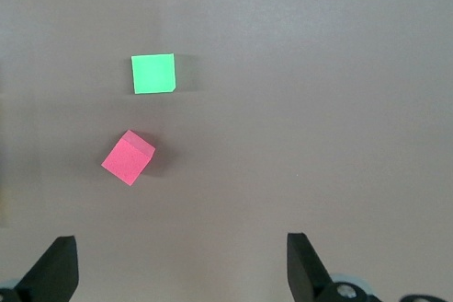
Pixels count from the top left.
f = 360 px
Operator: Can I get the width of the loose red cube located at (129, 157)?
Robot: 6.0 cm
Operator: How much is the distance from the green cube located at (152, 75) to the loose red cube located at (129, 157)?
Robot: 14.2 cm
